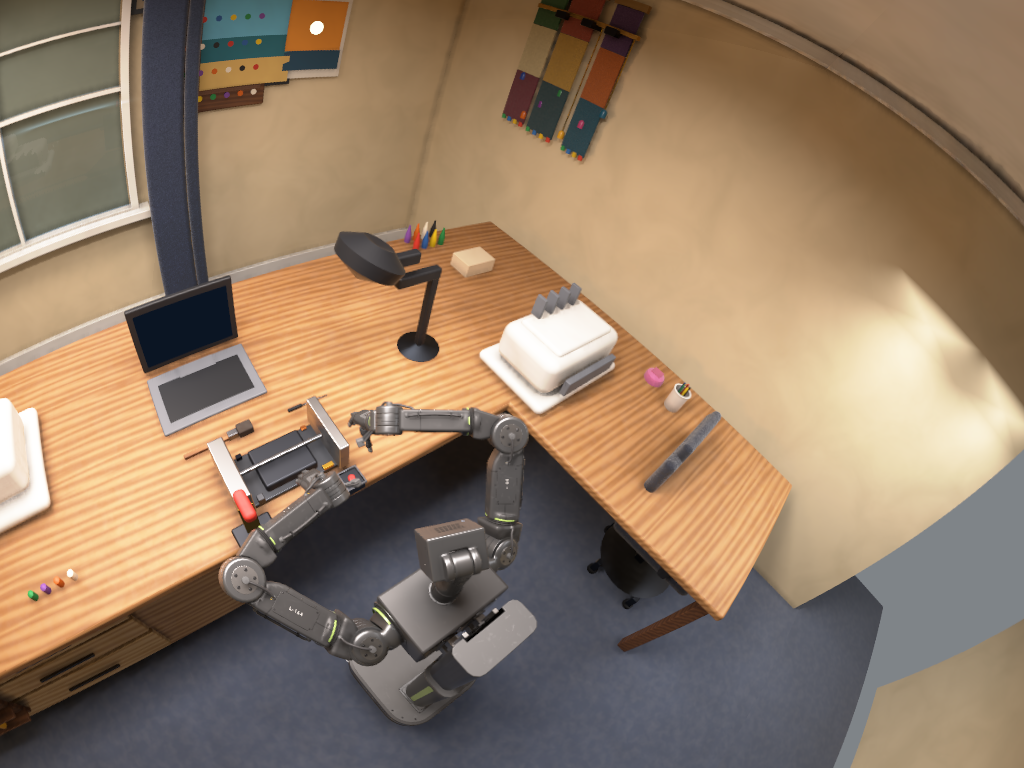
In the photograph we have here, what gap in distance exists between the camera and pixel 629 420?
2.097m

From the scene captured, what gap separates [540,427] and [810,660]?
8.282 feet

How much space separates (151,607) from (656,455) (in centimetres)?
215.2

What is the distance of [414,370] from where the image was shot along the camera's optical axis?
1909 mm

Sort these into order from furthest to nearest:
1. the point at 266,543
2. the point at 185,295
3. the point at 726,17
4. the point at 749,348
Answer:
the point at 749,348 > the point at 726,17 > the point at 185,295 > the point at 266,543

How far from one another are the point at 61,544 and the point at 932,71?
3.060 metres

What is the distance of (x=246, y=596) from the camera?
2.416ft

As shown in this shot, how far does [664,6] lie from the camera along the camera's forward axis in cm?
177.2

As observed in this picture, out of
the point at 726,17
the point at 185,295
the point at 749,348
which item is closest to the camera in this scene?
the point at 185,295

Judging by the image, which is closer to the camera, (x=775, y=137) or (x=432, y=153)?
(x=775, y=137)

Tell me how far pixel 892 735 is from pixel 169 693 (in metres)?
4.038

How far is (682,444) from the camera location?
6.005 ft

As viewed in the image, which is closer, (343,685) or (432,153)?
(343,685)

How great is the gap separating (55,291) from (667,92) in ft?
12.507

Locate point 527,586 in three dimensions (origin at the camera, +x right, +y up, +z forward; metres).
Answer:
(0.079, -1.033, 2.218)

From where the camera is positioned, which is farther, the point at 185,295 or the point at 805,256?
the point at 805,256

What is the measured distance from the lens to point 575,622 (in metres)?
2.145

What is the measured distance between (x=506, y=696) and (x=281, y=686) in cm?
100.8

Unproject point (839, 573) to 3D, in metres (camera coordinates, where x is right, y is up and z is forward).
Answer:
(2.026, -1.172, 2.208)

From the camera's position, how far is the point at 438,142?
330.7 cm

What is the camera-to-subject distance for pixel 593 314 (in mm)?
2121

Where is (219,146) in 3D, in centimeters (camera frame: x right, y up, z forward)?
(-181.2, 147.1, 221.8)

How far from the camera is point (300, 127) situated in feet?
8.345
